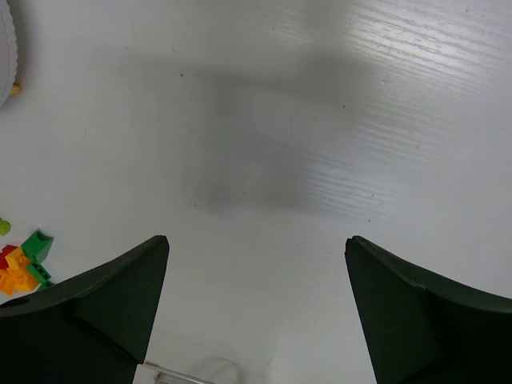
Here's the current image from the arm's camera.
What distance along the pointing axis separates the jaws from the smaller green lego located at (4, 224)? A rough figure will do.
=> 0.09 m
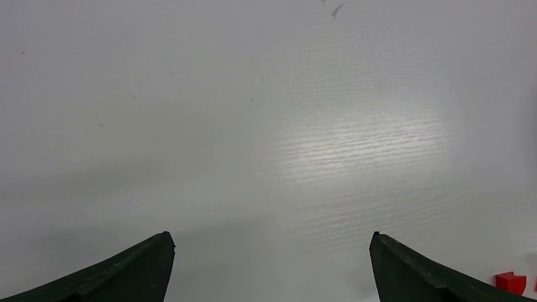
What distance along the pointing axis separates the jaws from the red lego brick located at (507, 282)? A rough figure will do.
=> 0.06 m
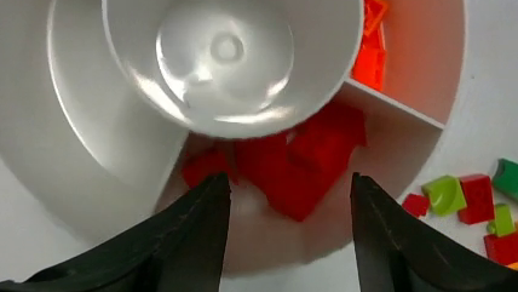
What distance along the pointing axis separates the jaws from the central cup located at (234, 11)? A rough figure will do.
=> 0.05 m
